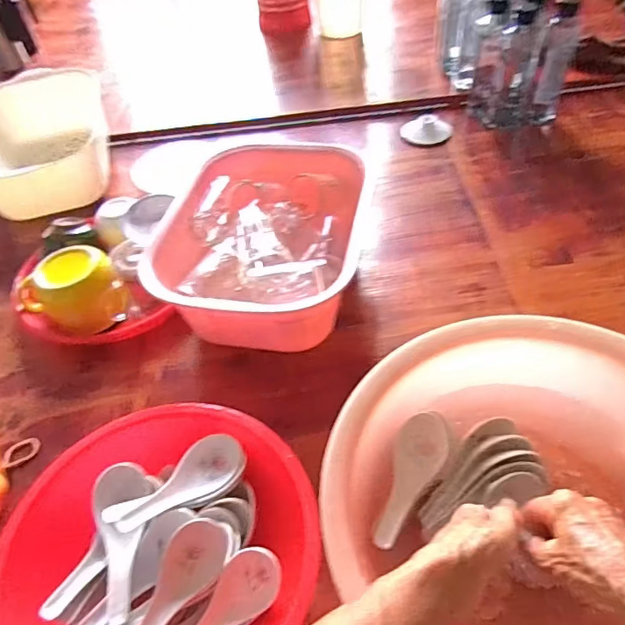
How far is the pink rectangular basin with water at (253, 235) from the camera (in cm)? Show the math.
Edges: (144, 251), (361, 250)
True span ~ 26.6 cm
Span in pixels = sqrt((361 - 144)**2 + (251 - 250)**2) = 217 px
Focal length ~ 500 px
Depth = focal length * true span / span in pixels = 500 * 26.6 / 217 = 61.3 cm
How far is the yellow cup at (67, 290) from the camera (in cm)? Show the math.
Edges: (18, 290), (126, 290)
True span ~ 13.4 cm
Span in pixels = 126 - 18 = 108 px
Depth = focal length * true span / span in pixels = 500 * 13.4 / 108 = 62.0 cm
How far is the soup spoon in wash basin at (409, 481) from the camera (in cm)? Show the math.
Edges: (423, 412), (391, 548)
True span ~ 12.4 cm
Span in pixels = sqrt((423 - 391)**2 + (548 - 412)**2) = 140 px
Depth = focal length * true span / span in pixels = 500 * 12.4 / 140 = 44.3 cm
